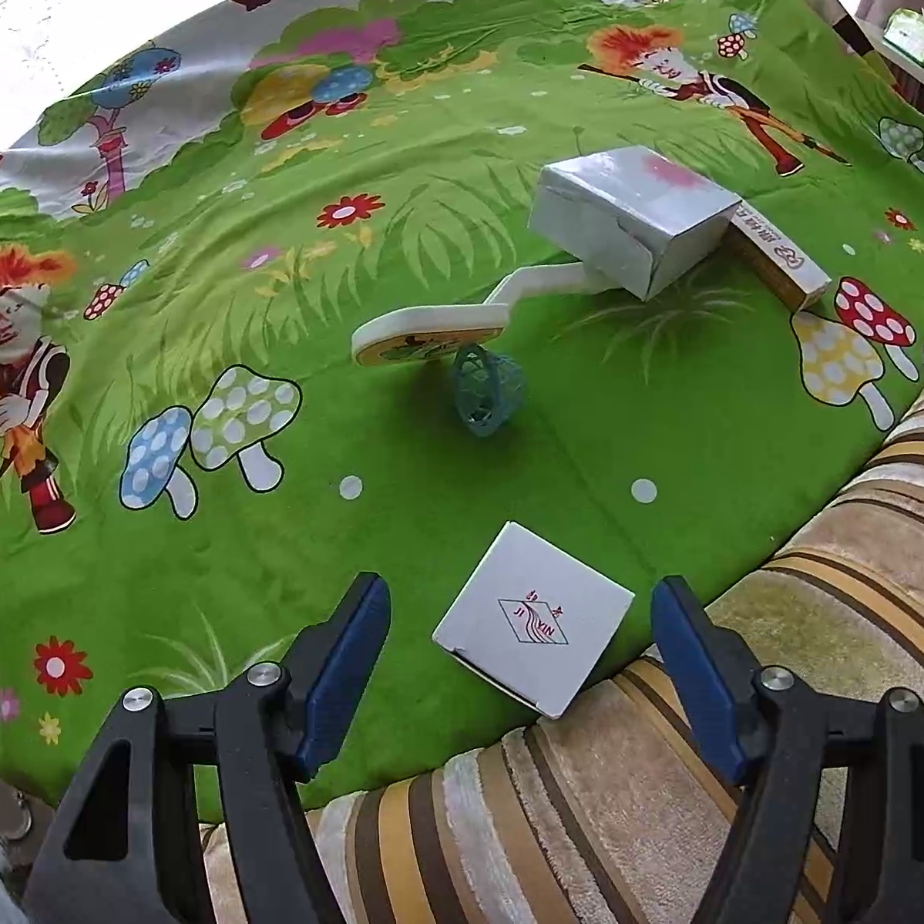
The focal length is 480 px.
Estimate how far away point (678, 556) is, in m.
0.165
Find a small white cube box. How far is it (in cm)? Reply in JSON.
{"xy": [532, 619], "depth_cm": 11.8}
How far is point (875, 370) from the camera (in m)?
0.196
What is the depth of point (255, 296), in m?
0.217
